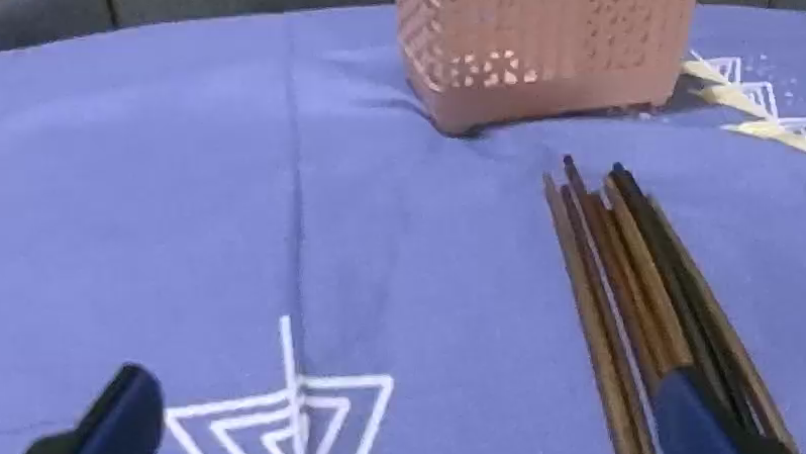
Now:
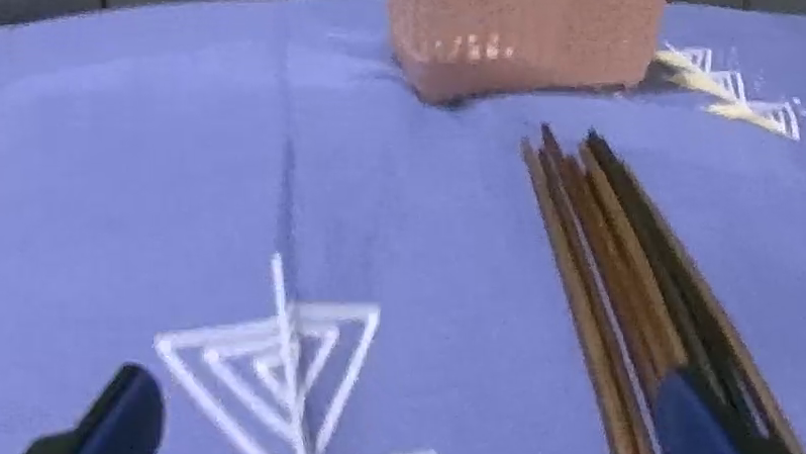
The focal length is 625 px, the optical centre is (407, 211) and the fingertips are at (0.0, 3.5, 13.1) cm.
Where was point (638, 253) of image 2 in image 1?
[664, 298]
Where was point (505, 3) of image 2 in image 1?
[523, 24]
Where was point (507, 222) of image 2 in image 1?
[527, 268]
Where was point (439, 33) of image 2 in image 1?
[454, 60]
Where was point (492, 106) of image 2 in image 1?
[511, 135]
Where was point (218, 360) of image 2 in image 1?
[226, 433]
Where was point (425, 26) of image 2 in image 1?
[439, 52]
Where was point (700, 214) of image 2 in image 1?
[729, 250]
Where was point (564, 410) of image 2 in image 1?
out of view
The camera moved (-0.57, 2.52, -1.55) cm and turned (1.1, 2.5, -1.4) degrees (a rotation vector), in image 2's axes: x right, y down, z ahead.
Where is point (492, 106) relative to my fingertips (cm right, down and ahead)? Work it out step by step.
Match in image 1: (511, 135)
Lens distortion: small
Corrected for the turn = (511, 135) rotated by (-1.1, -2.5, 1.4) degrees = (485, 150)
Disparity in y = 150 - 106 = 44 px
Pixels from centre = 150 - 211 = -61 px
Depth = (focal length * move down - pixels from centre * move ahead) / disparity = (625 * 2.52 - (-61) * (-1.55)) / 44 = (1575 - 94.55) / 44 = 1480.45 / 44 = 33.6 cm
Right of the camera = (x - centre x) * depth / focal length = (492 - 407) * 33.6 / 625 = 4.6 cm
Down from the camera = (y - centre y) * depth / focal length = (106 - 211) * 33.6 / 625 = -5.6 cm
Offset = (right, down, depth) - fingertips = (4.6, -5.6, 33.6) - (0.0, 3.5, 13.1) = (4.6, -9.1, 20.5) cm
Between the fingers? no
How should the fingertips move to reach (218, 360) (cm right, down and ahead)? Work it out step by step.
Match in image 1: (226, 433)
Lens distortion: too large to triangulate
Depth by eye ≈ 20.8 cm
Right of the camera ≈ -6.6 cm
Down from the camera ≈ 5.2 cm
Offset = (right, down, depth) - fingertips = (-6.6, 5.2, 20.8) - (0.0, 3.5, 13.1) = (-6.6, 1.7, 7.7) cm
Between the fingers? no
